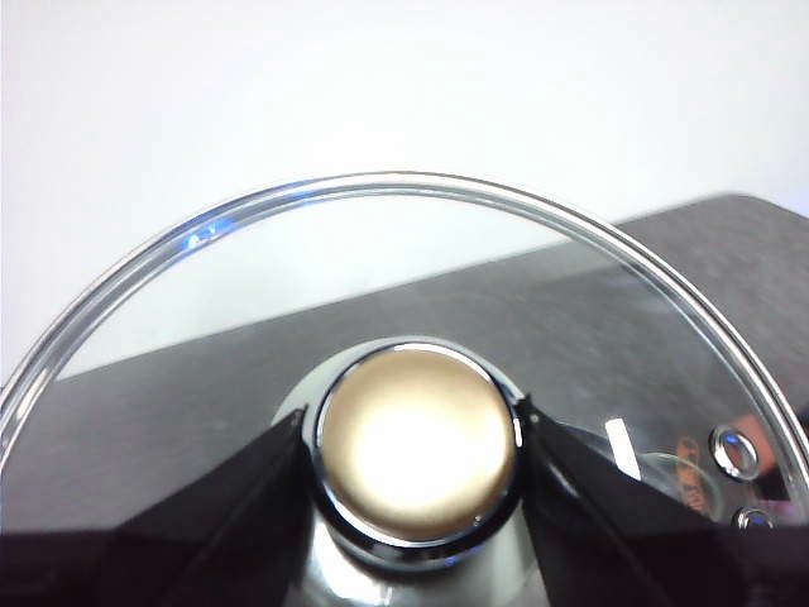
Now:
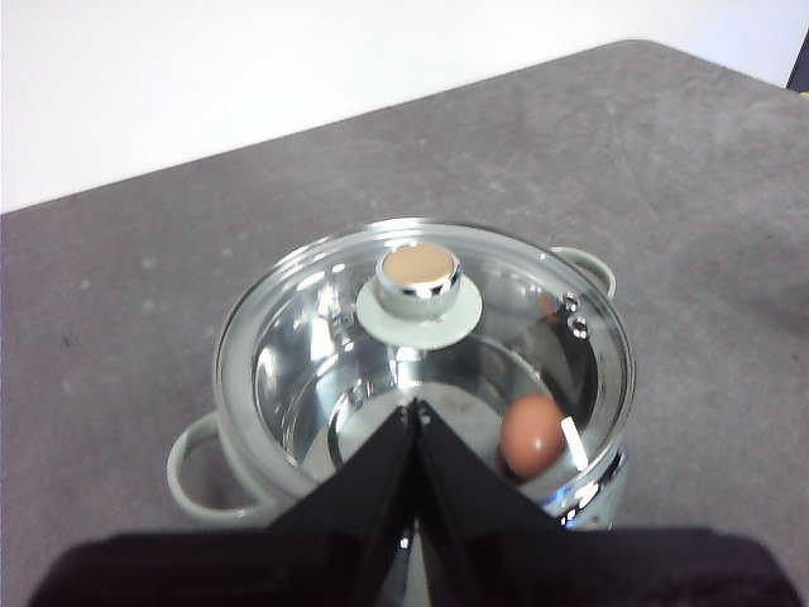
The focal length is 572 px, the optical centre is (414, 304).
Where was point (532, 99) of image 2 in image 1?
hidden
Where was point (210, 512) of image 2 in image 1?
out of view
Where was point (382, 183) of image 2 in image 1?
[483, 341]
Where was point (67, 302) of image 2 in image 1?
[201, 446]
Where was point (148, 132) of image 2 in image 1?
[280, 285]
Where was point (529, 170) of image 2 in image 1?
[627, 334]
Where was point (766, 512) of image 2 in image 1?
out of view
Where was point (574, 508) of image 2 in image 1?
out of view
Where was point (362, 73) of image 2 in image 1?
[468, 232]
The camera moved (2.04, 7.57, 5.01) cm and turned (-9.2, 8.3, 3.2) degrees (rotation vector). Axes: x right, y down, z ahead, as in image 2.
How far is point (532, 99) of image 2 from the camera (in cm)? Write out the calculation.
Same point in image 1: hidden, so can't triangulate
Depth ≈ 89.5 cm
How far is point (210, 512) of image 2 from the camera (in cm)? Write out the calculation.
Same point in image 1: out of view, so can't triangulate
Depth ≈ 27.7 cm
